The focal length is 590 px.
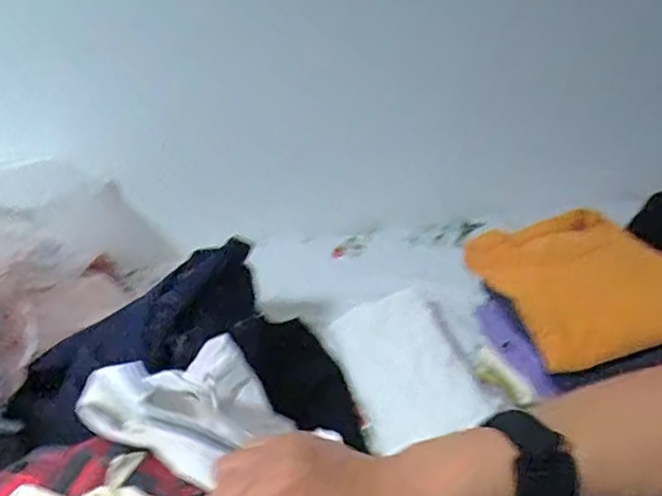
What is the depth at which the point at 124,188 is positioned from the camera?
1.02 meters

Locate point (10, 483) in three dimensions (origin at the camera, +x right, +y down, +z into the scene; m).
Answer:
(-0.230, 0.170, 0.425)

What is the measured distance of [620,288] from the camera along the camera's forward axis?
0.70 m

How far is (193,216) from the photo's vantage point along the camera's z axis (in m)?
1.07

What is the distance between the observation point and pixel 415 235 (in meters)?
1.09

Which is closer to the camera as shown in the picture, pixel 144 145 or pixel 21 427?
pixel 21 427

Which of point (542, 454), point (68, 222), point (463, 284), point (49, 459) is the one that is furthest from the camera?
point (68, 222)

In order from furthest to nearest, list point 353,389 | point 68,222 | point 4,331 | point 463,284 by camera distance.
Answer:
point 68,222 → point 463,284 → point 353,389 → point 4,331

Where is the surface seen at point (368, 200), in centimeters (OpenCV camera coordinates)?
(6.3, -8.0, 99.7)

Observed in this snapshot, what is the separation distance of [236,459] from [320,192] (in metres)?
0.67

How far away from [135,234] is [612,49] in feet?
2.54

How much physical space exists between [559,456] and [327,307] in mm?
606

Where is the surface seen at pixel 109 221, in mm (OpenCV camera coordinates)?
(-381, -45, 1018)

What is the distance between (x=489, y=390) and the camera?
71.4cm

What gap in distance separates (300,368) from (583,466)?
0.50 m

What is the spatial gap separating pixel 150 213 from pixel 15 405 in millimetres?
493

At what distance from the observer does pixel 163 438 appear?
369 millimetres

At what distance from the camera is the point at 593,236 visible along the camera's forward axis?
748 mm

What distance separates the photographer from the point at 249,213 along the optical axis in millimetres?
1039

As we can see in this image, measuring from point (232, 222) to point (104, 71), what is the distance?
0.34 metres

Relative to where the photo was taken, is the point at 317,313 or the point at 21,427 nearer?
the point at 21,427

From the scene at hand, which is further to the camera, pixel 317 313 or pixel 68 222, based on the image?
pixel 68 222

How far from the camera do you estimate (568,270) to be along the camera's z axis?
720 mm
